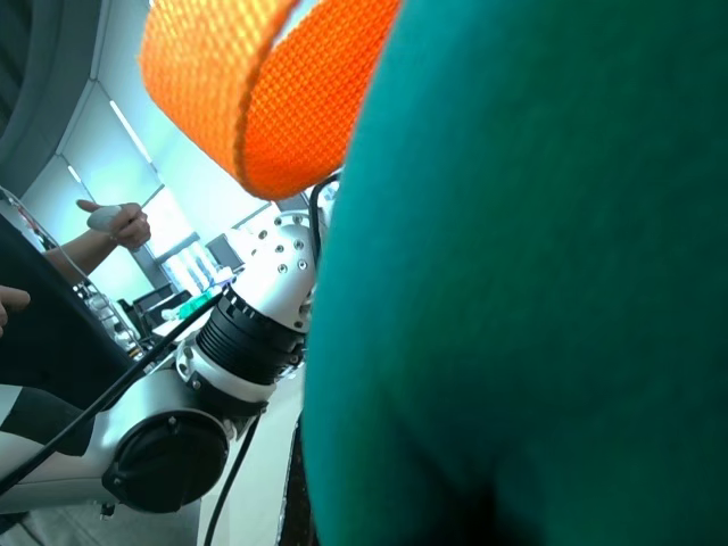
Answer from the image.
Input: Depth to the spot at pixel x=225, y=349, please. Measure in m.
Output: 0.26 m.
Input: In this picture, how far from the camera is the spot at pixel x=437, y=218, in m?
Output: Roughly 0.06 m from the viewpoint.
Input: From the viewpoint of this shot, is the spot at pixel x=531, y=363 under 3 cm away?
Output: No.
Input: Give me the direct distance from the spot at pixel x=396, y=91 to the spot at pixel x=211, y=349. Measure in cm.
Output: Approximately 24 cm.
